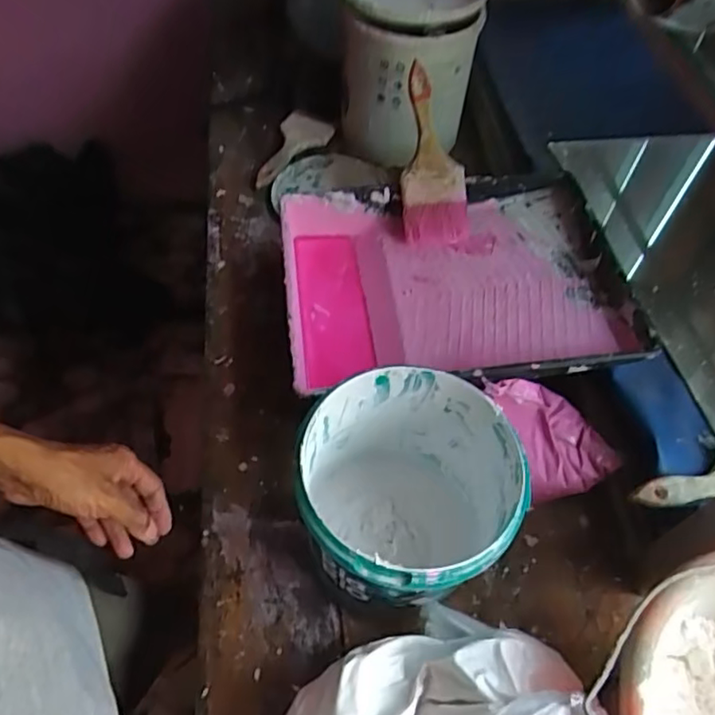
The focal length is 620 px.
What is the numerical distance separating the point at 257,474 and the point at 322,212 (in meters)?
0.328

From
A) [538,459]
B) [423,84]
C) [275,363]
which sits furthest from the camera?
[423,84]

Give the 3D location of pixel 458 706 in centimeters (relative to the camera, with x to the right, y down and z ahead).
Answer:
(6.8, 23.4, 41.5)

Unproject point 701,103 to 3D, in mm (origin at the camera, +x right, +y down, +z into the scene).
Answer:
(490, -362, 883)

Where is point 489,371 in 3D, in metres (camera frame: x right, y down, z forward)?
(0.126, 0.013, 0.592)

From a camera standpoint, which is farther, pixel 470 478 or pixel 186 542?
pixel 186 542

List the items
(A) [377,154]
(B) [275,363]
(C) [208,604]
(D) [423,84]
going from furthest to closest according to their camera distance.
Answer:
(A) [377,154] > (D) [423,84] > (B) [275,363] > (C) [208,604]

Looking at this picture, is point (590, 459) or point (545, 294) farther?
point (545, 294)

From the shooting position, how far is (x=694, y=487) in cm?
54.2

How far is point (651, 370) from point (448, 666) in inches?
14.65

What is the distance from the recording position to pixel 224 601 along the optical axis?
53.5cm

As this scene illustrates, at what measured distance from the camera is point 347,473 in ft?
1.945

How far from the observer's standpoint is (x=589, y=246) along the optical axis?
28.06 inches

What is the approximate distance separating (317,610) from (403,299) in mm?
340

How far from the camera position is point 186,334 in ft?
5.158

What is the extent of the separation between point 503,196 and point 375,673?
0.587 m

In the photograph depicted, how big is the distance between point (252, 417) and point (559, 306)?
354mm

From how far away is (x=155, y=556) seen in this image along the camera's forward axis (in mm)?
1215

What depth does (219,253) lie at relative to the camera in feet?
2.610

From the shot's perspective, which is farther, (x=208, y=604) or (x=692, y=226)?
(x=692, y=226)

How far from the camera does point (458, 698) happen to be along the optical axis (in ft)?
1.364

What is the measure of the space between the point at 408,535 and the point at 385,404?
0.124 metres

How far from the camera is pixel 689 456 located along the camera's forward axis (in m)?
0.575
